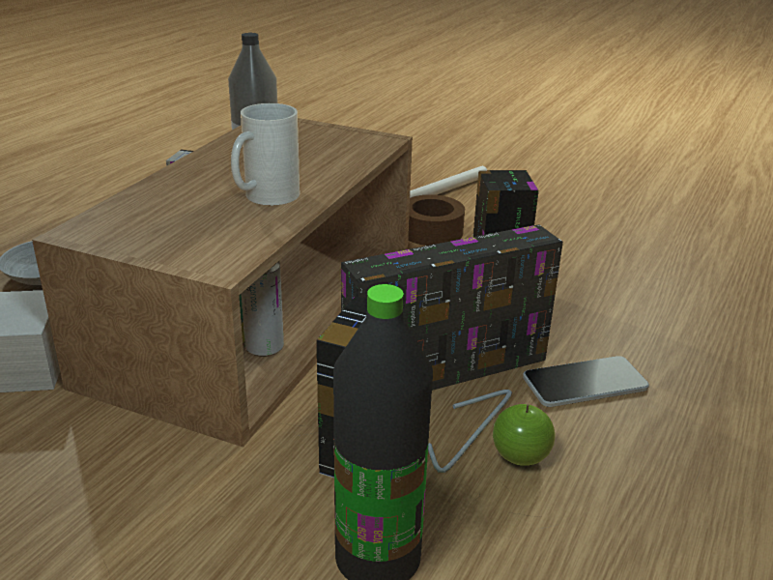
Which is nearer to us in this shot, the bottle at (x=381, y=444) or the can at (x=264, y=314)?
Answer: It's the bottle.
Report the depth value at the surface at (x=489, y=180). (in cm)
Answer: Depth: 120.4 cm.
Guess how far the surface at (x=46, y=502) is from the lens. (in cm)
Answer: Depth: 89.2 cm.
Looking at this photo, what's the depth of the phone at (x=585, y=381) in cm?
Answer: 109.5 cm, roughly.
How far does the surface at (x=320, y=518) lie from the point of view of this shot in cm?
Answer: That's 88.1 cm.
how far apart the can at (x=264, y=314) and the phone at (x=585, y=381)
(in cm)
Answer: About 43.6 cm.
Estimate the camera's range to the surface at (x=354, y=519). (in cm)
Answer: Depth: 76.4 cm.
